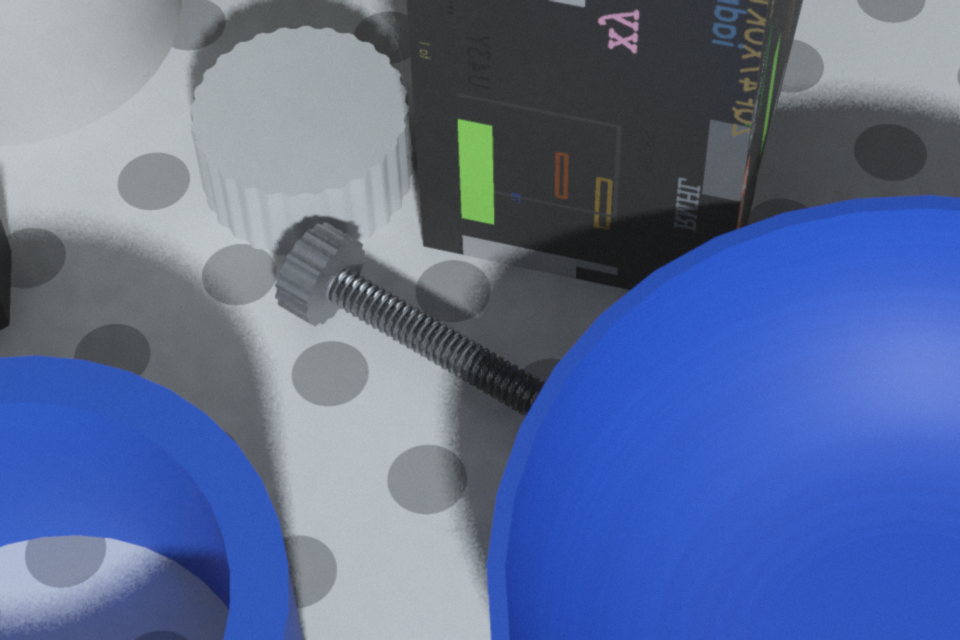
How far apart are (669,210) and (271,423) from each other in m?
0.087

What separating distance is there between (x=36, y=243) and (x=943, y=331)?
0.603 feet

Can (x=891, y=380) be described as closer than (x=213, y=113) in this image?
Yes

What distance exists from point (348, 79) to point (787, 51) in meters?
0.093

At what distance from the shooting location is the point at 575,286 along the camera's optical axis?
1.436 ft

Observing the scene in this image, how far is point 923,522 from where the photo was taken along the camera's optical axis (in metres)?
0.402

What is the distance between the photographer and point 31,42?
43.6cm

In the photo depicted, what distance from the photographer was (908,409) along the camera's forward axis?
0.407 m

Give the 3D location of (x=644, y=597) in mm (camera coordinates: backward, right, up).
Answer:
(-387, 29, -50)

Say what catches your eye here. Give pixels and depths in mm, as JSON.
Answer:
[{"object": "cap", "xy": [302, 137], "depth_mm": 434}]

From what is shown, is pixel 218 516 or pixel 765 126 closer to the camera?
pixel 218 516

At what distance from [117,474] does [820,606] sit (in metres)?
0.129

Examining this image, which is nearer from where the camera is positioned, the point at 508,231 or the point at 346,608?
the point at 346,608

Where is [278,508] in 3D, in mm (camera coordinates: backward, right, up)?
(-411, -38, -36)

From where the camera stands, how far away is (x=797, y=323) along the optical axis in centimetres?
40.2

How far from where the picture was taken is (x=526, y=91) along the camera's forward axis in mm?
393

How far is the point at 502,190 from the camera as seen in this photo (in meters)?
0.420

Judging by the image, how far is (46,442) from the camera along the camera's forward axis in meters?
0.379
